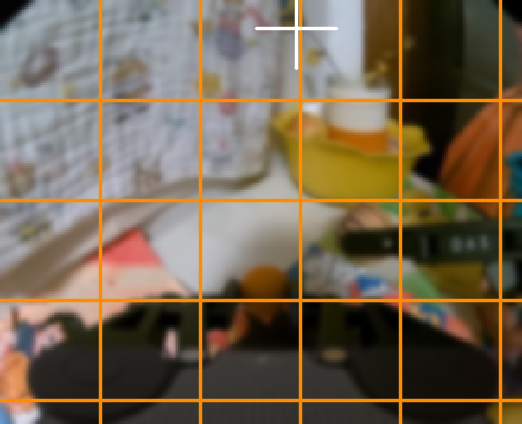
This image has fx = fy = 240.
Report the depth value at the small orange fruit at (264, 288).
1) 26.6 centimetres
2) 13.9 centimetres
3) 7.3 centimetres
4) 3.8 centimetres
2
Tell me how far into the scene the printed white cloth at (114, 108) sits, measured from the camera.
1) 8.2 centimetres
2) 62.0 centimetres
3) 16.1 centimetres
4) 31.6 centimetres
3
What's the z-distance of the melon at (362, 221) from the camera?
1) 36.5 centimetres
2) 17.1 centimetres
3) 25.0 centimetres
2
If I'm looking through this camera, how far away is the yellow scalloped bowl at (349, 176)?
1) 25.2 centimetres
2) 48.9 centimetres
1
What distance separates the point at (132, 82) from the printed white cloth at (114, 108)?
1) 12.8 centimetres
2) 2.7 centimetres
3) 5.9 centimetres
2
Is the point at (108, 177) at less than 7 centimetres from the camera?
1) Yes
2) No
2
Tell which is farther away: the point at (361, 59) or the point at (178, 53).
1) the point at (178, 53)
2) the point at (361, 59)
2
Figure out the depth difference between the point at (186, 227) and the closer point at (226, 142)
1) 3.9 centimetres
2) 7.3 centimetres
1
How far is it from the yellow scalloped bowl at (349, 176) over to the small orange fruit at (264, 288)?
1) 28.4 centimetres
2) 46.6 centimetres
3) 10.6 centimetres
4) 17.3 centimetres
4
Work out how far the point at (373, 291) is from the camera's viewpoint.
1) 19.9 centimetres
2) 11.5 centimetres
1
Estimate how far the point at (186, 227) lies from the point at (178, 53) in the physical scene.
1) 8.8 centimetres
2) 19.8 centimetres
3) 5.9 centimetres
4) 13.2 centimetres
2
